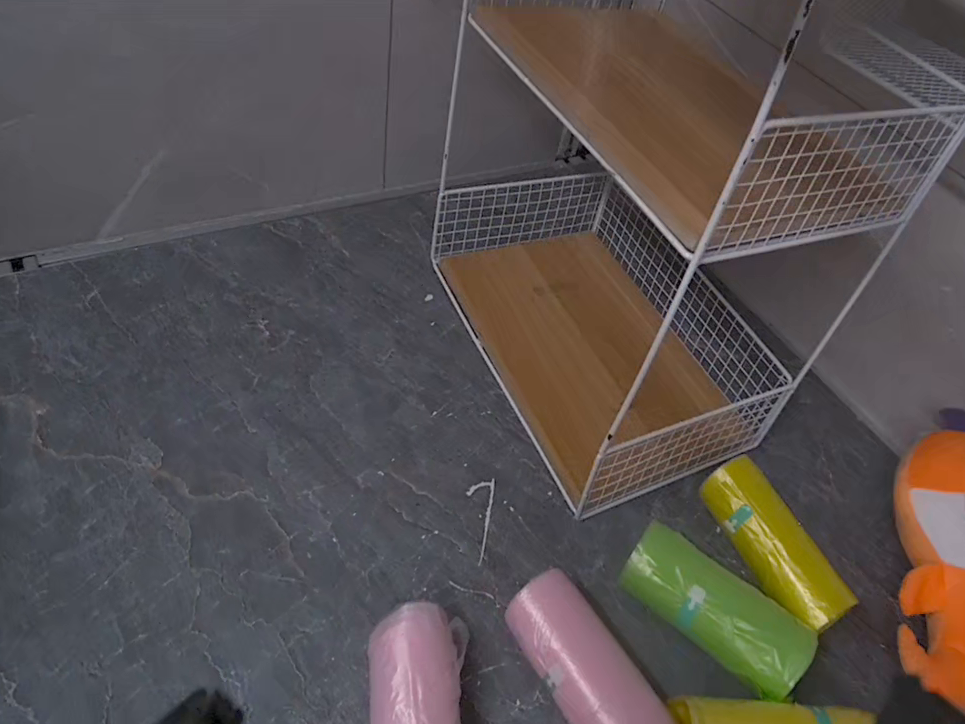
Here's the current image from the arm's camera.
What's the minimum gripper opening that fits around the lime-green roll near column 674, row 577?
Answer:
0.05 metres
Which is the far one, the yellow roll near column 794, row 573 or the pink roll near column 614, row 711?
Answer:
The yellow roll
